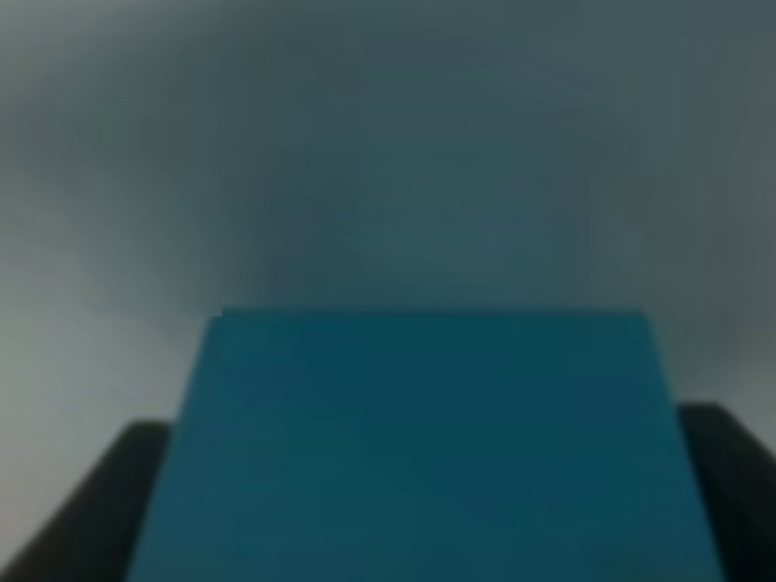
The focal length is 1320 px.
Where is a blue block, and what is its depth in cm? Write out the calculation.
Pixel: (398, 490)
Opposite edges: (157, 489), (695, 489)
Size in the image = 695 - 157 = 538 px
Physical size ~ 4.0 cm
Distance from the camera = focal length * physical size / size in the image = 1320 * 4.0 / 538 = 9.8 cm
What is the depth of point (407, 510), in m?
0.096
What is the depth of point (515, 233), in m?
0.141
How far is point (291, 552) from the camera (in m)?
0.093
